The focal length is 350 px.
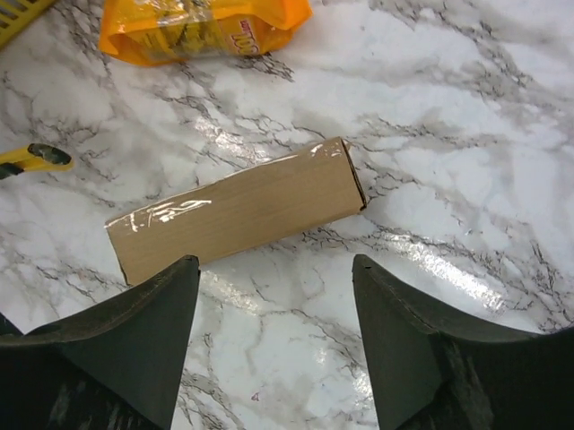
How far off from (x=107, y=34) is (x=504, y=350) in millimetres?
374

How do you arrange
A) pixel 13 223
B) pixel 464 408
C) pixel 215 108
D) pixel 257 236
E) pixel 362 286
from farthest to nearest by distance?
pixel 13 223 → pixel 215 108 → pixel 257 236 → pixel 362 286 → pixel 464 408

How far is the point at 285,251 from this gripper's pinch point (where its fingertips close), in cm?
18.2

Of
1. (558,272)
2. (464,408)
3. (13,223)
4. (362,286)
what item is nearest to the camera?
(464,408)

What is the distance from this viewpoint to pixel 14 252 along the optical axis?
1.264 feet

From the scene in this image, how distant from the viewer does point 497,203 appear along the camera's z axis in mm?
300

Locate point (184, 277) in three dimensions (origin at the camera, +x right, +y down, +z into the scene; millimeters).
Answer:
(-38, 22, 127)

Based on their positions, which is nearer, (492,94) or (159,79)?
(492,94)

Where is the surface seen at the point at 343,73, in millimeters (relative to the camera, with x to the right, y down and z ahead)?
(51, -136, 333)

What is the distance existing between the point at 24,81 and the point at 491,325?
19.98 inches

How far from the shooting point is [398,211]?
0.31 meters

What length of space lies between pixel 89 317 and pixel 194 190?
0.17 m

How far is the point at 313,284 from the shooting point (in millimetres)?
323

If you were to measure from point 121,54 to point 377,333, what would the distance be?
1.166ft

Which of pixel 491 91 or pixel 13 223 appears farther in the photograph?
pixel 13 223

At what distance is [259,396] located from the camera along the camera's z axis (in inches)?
12.79

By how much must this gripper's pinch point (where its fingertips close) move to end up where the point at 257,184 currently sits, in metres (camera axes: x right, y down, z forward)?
(-0.015, -0.042, 0.092)

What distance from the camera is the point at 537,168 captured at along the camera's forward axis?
0.30 m

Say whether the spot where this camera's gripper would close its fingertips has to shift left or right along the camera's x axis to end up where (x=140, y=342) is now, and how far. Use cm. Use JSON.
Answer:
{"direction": "left", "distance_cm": 3.2}

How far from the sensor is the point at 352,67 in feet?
1.09

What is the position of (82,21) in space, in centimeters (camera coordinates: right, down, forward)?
(-23.3, -21.9, 39.1)

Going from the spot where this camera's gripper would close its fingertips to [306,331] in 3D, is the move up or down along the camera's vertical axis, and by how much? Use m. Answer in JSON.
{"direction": "down", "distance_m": 0.086}

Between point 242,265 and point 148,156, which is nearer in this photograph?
point 242,265

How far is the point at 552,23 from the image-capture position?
303 mm

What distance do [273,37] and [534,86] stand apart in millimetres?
234

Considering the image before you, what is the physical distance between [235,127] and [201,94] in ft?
0.17

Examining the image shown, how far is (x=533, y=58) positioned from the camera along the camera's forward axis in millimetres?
303
